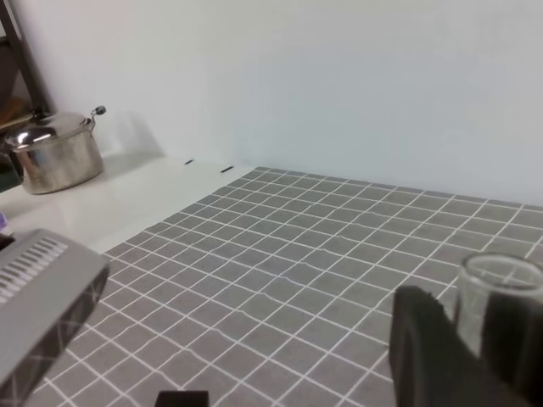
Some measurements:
**What's the difference between how far the spot at pixel (284, 162) is and how far the spot at pixel (397, 244) is from the camera?**
32.5 centimetres

**Give me the depth of the spot at pixel (77, 182).**
118.5 centimetres

**Which is the more faraway one, the spot at pixel (103, 146) or the spot at pixel (351, 58)?**
The spot at pixel (103, 146)

